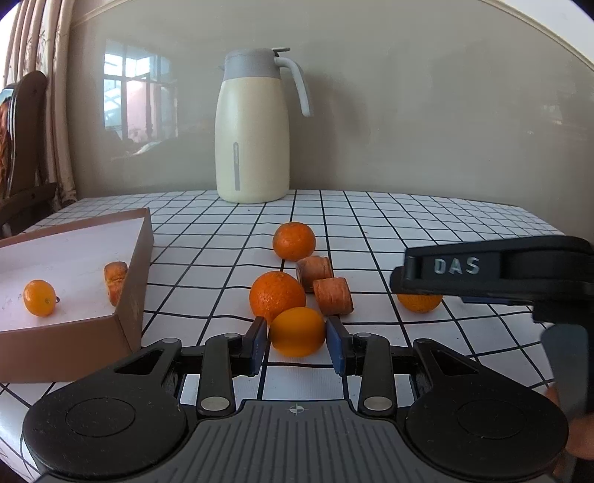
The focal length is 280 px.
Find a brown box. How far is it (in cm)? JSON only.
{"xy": [130, 282], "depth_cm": 16.6}
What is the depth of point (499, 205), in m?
0.522
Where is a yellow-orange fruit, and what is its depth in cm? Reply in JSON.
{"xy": [297, 330], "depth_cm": 13.7}
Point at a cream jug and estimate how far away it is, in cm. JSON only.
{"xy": [252, 130], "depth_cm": 40.6}
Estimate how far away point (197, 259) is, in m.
0.281
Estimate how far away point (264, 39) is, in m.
0.441
